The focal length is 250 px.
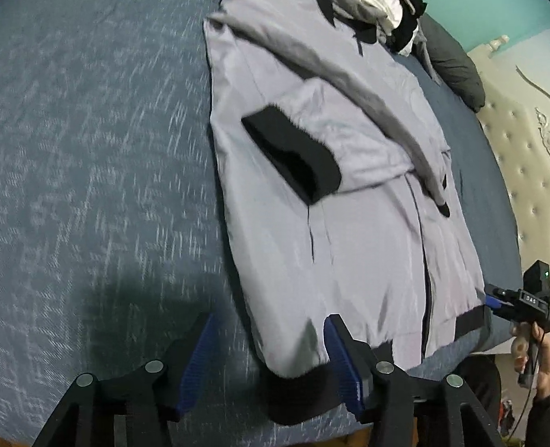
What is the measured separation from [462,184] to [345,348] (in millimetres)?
634

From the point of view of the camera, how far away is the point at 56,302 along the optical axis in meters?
0.101

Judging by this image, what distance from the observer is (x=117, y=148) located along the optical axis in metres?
0.141

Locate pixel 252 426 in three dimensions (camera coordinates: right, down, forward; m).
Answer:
(-0.016, 0.147, 0.141)

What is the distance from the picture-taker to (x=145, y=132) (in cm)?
15.3

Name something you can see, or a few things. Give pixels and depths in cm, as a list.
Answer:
- grey jacket (332, 186): 21.7 cm
- bed (64, 157): 11.9 cm

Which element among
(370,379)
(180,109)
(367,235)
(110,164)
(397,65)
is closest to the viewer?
(370,379)

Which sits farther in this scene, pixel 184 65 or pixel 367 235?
pixel 367 235

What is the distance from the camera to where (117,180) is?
138 mm

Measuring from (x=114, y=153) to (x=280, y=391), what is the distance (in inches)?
8.09

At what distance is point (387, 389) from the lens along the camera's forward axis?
0.199 feet

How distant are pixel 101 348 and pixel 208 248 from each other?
3.70 inches

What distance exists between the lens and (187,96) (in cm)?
17.8

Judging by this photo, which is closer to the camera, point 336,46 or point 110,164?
point 110,164

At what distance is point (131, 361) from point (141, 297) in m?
0.040

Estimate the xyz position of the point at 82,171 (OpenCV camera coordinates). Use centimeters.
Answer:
(-12.3, -3.8, 12.6)

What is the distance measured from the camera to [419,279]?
266mm

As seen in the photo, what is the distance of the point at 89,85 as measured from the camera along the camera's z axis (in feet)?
0.443
